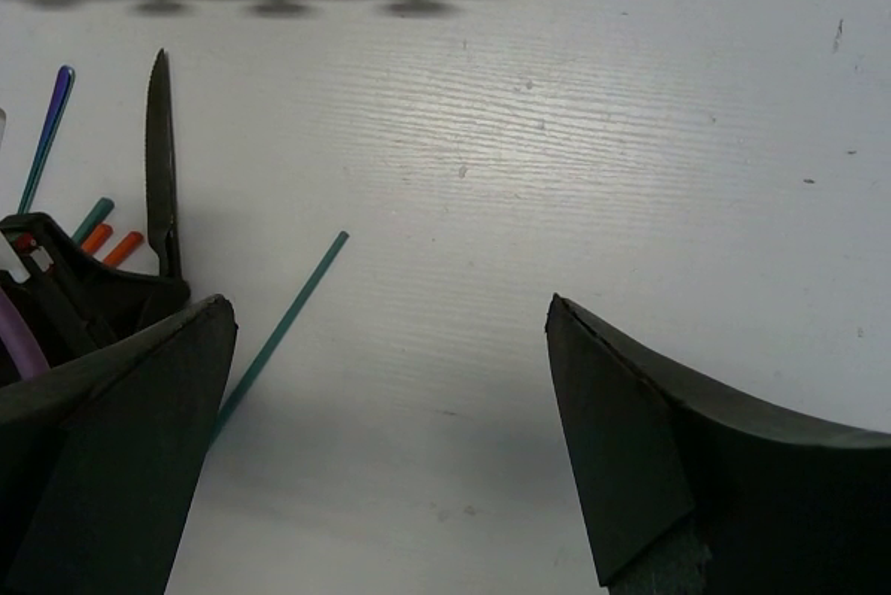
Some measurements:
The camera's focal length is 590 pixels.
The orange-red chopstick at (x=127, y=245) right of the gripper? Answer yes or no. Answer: no
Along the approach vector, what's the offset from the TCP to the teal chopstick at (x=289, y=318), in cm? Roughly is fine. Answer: around 10 cm
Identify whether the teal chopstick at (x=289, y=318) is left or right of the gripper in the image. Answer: left
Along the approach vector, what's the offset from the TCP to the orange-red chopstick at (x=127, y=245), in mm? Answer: around 142 mm
